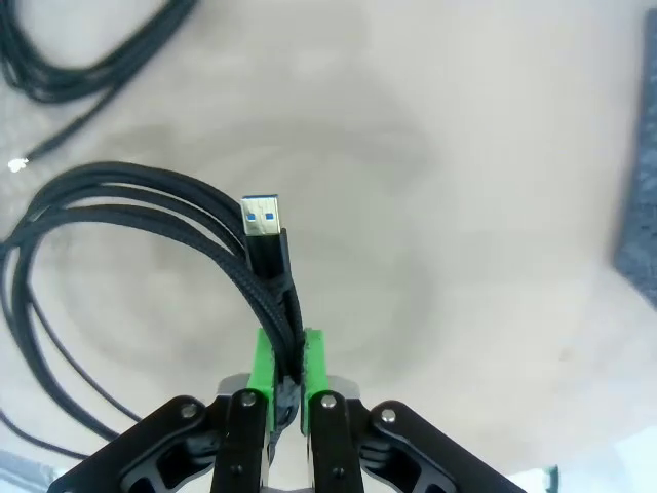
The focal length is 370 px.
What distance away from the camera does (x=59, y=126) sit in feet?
0.538

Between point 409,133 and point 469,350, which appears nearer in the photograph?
point 409,133

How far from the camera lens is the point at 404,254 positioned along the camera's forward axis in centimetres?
21.0

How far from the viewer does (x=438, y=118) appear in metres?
0.176

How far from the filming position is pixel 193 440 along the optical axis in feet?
0.287

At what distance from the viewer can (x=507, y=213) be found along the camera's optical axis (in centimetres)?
20.1

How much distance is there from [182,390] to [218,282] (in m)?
0.102

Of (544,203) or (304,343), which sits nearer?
(304,343)

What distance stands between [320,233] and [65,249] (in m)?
0.163

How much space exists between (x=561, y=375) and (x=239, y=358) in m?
0.263

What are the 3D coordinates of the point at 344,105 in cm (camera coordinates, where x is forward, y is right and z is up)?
(17.2, 0.8, 7.3)

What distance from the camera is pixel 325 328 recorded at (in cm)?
23.0

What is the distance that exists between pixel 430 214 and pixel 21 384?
378 mm

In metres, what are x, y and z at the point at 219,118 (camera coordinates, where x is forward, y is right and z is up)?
(0.171, -0.054, 0.067)

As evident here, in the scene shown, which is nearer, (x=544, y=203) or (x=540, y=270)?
(x=544, y=203)

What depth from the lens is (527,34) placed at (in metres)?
0.155

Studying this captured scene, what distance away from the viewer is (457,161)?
18.7cm

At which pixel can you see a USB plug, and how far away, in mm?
(264, 220), 118 mm
